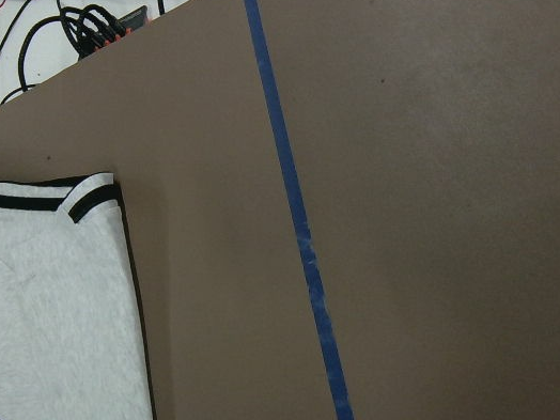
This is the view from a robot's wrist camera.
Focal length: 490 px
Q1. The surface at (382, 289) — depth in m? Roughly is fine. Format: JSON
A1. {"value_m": 0.30}

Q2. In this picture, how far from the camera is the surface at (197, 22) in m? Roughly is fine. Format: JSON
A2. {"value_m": 0.40}

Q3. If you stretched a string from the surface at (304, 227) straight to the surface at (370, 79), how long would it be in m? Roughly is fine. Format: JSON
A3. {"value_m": 0.11}

